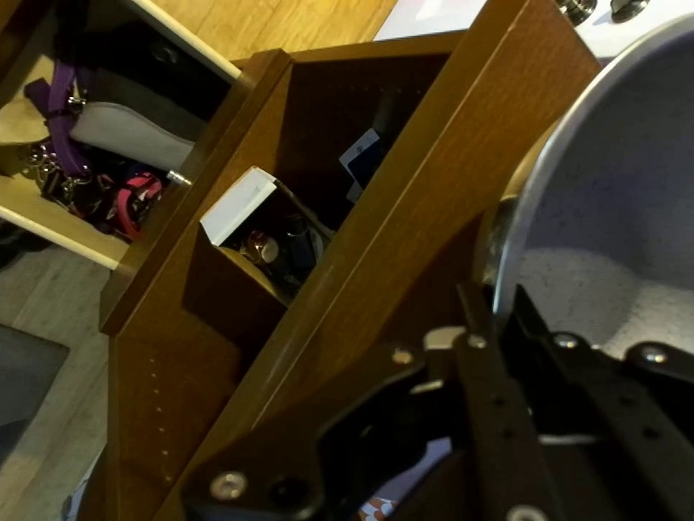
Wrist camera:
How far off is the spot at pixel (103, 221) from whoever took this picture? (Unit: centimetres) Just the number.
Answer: 78.5
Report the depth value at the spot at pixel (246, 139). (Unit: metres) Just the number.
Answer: 0.578
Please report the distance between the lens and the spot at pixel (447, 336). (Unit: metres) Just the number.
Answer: 0.139
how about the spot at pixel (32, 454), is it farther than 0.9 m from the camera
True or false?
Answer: True
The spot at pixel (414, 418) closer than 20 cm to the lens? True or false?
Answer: True
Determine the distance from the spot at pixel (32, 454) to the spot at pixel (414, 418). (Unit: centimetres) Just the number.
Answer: 189.6
